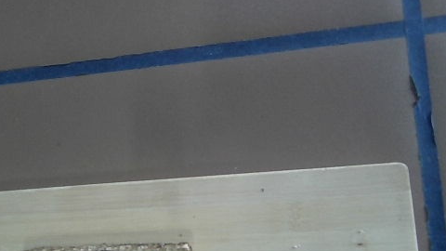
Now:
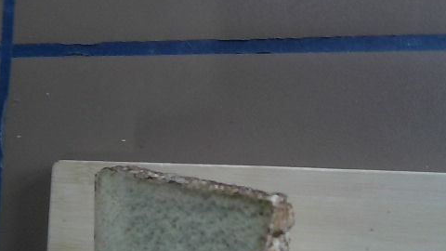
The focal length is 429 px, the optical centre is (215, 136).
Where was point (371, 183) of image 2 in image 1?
[178, 191]
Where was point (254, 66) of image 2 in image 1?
[74, 88]
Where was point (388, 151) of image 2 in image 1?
[199, 158]
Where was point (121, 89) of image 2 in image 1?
out of view
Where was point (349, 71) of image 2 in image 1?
[160, 84]
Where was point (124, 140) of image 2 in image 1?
out of view
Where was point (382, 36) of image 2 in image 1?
[186, 48]
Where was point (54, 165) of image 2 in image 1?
out of view
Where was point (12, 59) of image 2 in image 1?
out of view
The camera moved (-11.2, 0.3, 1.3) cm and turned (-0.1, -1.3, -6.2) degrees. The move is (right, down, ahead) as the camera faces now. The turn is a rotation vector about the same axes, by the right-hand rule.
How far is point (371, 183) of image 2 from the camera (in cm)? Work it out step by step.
Same point in image 1: (178, 191)
Lens distortion: small
With the camera's turn undone = (178, 191) rotated by (0.1, 1.3, 6.2) degrees = (182, 186)
Parallax in x = 182 - 371 = -189 px
Pixels from centre = 182 - 215 = -33 px
Depth = (focal length × move right - pixels from centre × move ahead) / parallax = (429 × (-11.2) - (-33) × 1.3) / (-189) = (-4804.8 - (-42.9)) / (-189) = -4761.9 / (-189) = 25.2 cm
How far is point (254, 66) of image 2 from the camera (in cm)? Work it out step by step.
Same point in image 1: (74, 88)
Lens distortion: small
With the camera's turn undone = (74, 88) rotated by (0.1, 1.3, 6.2) degrees = (91, 73)
Parallax in x = 91 - 254 = -163 px
Pixels from centre = 91 - 215 = -124 px
Depth = (focal length × move right - pixels from centre × move ahead) / parallax = (429 × (-11.2) - (-124) × 1.3) / (-163) = (-4804.8 - (-161.2)) / (-163) = -4643.6 / (-163) = 28.5 cm
